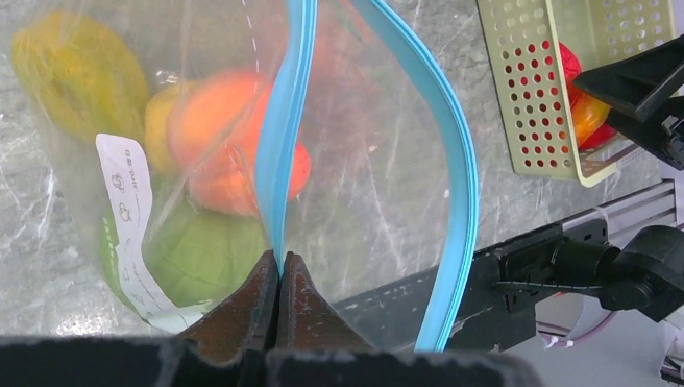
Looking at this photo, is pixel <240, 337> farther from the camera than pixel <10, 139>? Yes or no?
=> no
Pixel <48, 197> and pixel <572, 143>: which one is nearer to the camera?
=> pixel <48, 197>
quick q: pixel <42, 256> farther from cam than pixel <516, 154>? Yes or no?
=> no
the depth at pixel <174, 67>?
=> roughly 32.6 centimetres
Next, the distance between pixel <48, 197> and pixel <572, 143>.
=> roughly 46.4 centimetres
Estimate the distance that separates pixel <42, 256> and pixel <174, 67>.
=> roughly 16.3 centimetres
